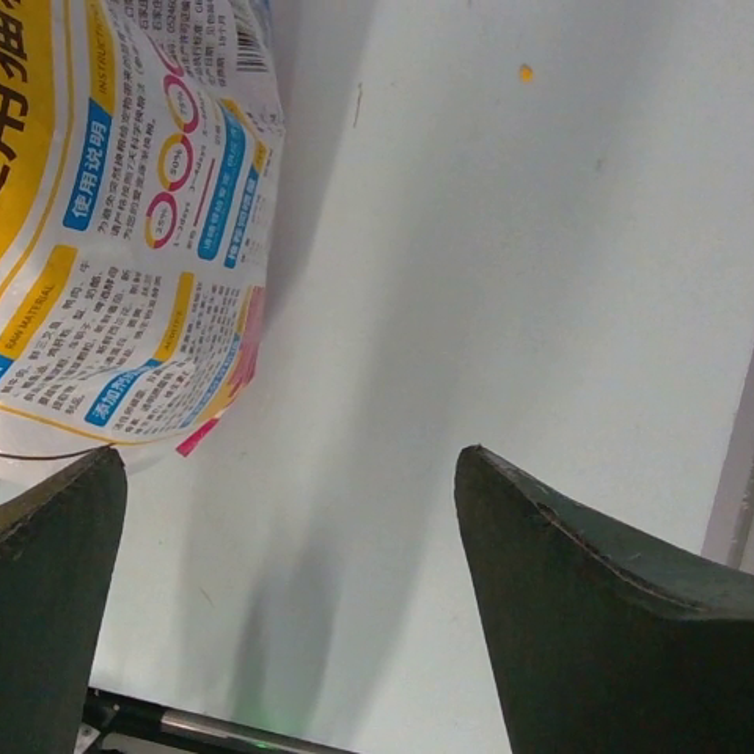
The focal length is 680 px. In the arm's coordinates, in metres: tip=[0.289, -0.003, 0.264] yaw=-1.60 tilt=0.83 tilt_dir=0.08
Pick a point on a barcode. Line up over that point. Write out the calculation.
Barcode: at (248, 43)
Going straight down, the gripper lands at: (342, 382)
Offset right in the image ≈ -0.030 m
Offset up in the image ≈ 0.143 m
Image right, in the arm's axes = (cos(yaw), sin(yaw)) = (cos(-1.60), sin(-1.60)) = (-0.029, -1.000)
Image up, in the arm's axes = (-sin(yaw), cos(yaw)) = (1.000, -0.029)
Move = offset right × image right + offset up × image up = -0.030 × (-0.029, -1.000) + 0.143 × (1.000, -0.029) = (0.144, 0.026) m
New position = tip + move = (0.289, -0.003) + (0.144, 0.026) = (0.433, 0.023) m
Length of the move = √(0.144² + 0.026²) = 0.146 m
Lined up before moving (within 0.02 m)? 0.146 ≥ 0.02, so no
